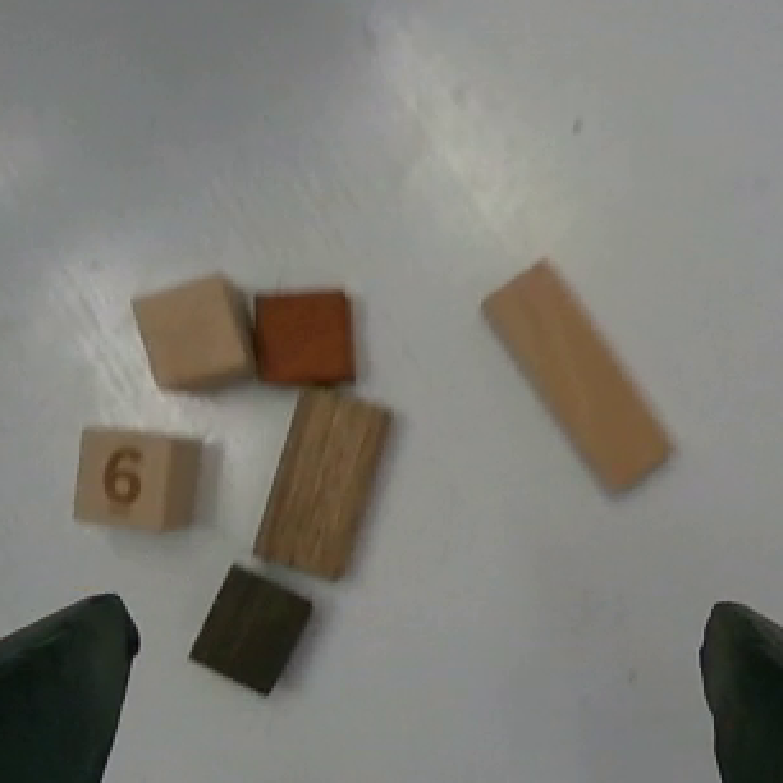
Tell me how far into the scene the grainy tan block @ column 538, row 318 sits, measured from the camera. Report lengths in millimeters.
The grainy tan block @ column 538, row 318 sits about 321 millimeters away.
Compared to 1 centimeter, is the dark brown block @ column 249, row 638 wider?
Yes.
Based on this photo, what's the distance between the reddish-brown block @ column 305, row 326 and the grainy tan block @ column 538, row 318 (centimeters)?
Approximately 7 centimeters.
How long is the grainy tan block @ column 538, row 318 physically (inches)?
I'd put the grainy tan block @ column 538, row 318 at 3 inches.
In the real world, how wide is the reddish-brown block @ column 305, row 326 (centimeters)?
Looks like 3 centimeters.
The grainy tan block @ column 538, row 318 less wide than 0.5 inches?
No.
